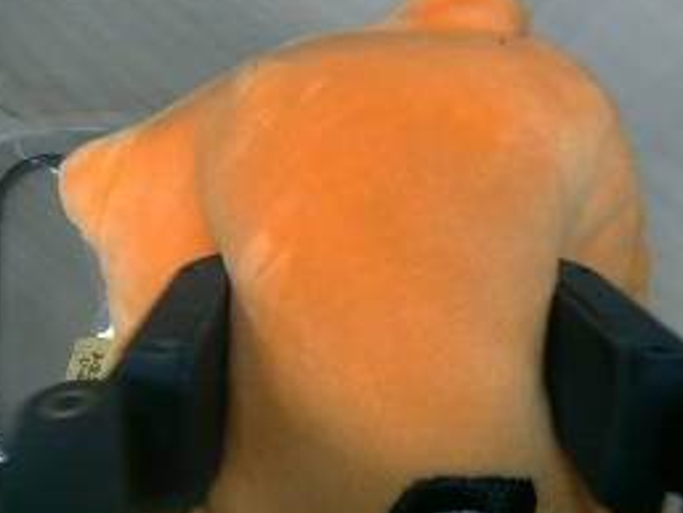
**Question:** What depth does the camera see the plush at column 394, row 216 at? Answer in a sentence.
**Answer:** Its depth is about 9.1 centimeters.

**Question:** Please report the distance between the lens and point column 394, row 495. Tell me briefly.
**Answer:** Roughly 8.2 centimeters.

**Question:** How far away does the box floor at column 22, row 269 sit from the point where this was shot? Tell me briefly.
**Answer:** Roughly 19.9 centimeters.

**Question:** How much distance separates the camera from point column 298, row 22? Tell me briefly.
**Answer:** Estimated at 20.2 centimeters.

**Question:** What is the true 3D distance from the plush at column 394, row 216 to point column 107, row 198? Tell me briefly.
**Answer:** 6.1 centimeters

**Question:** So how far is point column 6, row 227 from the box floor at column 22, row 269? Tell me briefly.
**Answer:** Roughly 1.6 centimeters in a straight line.

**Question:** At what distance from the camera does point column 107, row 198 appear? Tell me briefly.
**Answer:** About 11.6 centimeters.

